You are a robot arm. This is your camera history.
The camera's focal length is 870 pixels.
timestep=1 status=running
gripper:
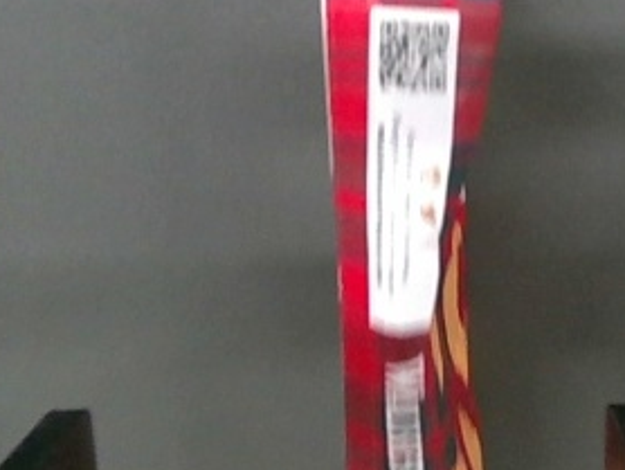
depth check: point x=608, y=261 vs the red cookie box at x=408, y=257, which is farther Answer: Point x=608, y=261.
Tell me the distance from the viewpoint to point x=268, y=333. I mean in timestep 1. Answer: 0.330 m.
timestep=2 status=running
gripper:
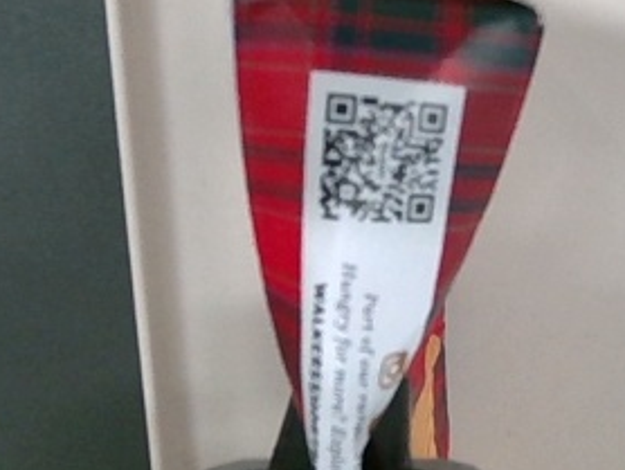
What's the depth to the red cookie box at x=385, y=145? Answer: 0.113 m.
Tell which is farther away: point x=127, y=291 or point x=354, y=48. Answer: Point x=127, y=291.
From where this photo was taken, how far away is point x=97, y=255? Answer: 0.246 m.
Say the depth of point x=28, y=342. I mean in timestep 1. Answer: 0.339 m.
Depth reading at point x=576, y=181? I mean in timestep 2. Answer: 0.233 m.
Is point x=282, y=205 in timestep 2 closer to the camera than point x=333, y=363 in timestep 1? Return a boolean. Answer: True
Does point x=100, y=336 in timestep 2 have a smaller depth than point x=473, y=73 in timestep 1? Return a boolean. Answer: False
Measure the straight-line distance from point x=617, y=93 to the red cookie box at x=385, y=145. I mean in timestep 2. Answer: 0.135 m.
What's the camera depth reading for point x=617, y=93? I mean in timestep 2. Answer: 0.224 m.
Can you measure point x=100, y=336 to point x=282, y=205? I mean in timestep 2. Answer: 0.149 m.
